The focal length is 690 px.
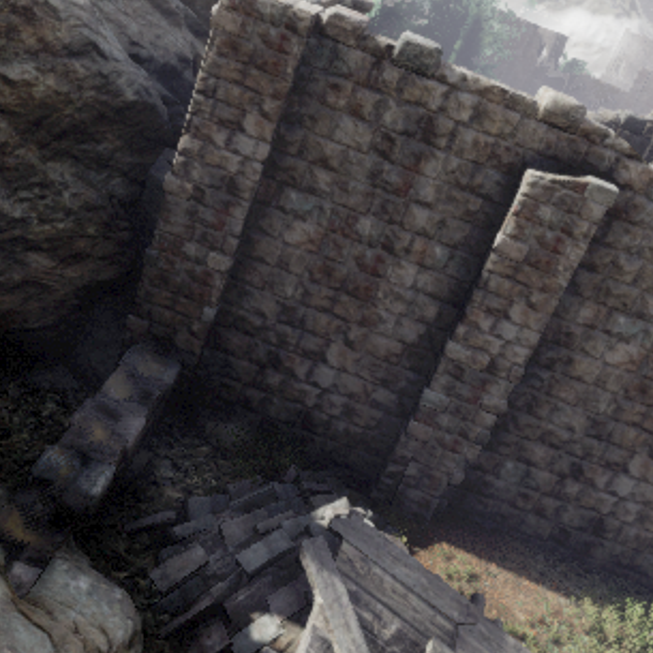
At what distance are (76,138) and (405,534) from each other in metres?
8.45

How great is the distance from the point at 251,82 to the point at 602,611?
415 inches

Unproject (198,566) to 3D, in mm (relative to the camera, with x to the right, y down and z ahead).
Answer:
(-1646, 3089, 10106)

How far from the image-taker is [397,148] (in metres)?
10.1

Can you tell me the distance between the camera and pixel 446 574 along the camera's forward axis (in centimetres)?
1190

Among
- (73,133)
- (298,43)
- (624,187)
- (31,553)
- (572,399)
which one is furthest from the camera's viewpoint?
(572,399)

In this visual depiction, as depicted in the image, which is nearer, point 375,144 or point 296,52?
point 296,52

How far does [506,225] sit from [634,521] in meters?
6.42

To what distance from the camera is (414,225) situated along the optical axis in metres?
10.7

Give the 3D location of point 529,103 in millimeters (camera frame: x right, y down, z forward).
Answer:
(3012, -3299, 9473)

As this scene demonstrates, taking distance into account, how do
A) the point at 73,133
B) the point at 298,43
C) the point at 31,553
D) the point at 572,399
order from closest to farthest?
the point at 31,553, the point at 298,43, the point at 73,133, the point at 572,399

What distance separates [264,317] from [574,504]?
6.57 metres

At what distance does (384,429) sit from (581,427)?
3.45 m

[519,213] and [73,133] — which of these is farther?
[73,133]

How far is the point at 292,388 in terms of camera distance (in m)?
12.5

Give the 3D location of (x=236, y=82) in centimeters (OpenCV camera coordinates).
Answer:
(-129, -358, 968)

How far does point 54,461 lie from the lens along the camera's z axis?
9.38 m

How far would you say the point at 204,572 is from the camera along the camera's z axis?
10.1 meters

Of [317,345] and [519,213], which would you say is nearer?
[519,213]

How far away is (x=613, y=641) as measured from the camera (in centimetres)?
1191

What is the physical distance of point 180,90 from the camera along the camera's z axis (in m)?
15.0

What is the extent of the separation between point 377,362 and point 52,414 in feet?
17.5

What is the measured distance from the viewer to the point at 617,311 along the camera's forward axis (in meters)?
10.9
